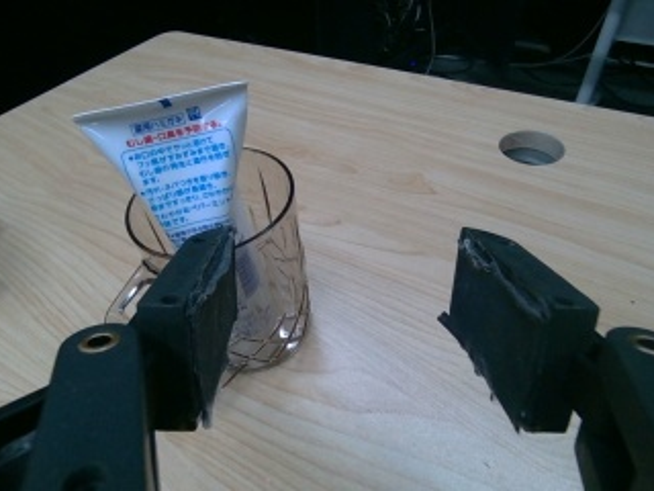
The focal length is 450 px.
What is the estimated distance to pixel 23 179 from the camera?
408 mm

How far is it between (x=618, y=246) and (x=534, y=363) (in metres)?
0.263

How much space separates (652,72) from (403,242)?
76.51 inches

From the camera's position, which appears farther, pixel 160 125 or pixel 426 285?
pixel 426 285

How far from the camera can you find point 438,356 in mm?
244

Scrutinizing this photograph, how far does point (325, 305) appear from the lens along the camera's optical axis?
275 millimetres

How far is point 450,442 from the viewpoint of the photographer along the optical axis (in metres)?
0.213

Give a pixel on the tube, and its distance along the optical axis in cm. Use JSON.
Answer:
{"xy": [184, 154], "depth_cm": 16.7}

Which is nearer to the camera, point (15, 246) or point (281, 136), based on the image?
point (15, 246)

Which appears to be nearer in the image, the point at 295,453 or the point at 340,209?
the point at 295,453

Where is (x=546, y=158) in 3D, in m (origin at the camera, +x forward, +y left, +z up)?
(0.377, -0.183, 0.073)

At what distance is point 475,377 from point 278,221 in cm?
13.5

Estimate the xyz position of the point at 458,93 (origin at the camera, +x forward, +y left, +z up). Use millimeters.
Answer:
(441, -129, 150)

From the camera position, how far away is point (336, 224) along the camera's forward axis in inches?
12.83

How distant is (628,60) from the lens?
5.805 ft

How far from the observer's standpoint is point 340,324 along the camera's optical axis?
265mm

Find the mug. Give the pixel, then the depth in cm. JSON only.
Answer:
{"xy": [272, 266], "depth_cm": 19.8}

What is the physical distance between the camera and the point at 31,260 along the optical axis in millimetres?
328

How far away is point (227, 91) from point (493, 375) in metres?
0.127
